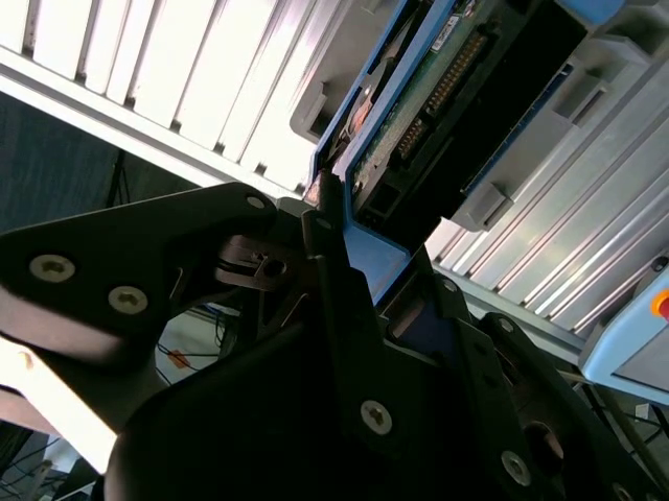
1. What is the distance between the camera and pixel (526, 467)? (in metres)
0.071m
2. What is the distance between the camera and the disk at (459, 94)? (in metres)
0.115m
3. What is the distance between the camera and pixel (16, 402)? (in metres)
0.076m
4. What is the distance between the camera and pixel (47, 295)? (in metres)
0.064m
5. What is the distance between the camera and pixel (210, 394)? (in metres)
0.063m
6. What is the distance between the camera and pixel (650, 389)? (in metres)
0.478m
